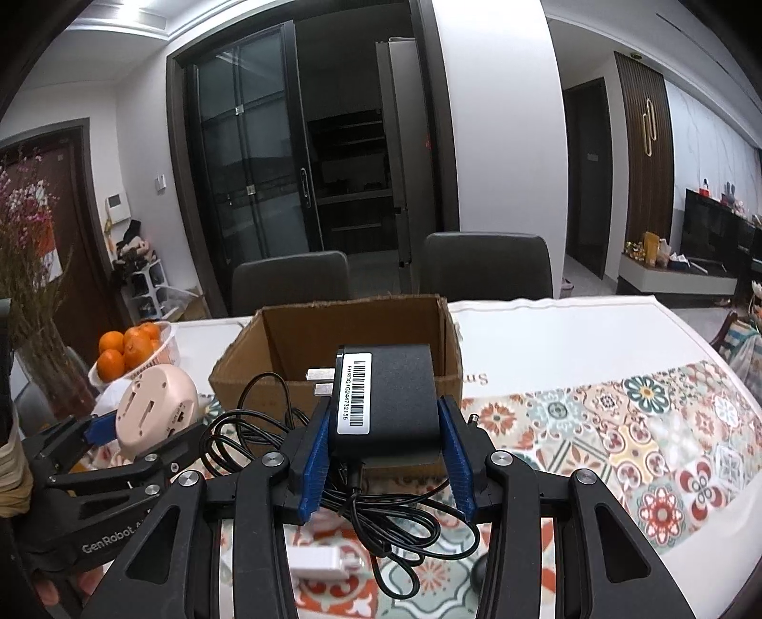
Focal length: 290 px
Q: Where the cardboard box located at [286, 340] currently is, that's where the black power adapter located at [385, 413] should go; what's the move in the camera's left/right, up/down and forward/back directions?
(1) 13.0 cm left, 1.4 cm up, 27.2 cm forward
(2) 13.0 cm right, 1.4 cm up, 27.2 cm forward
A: 1
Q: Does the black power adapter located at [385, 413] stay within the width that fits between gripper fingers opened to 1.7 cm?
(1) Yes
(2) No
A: 2
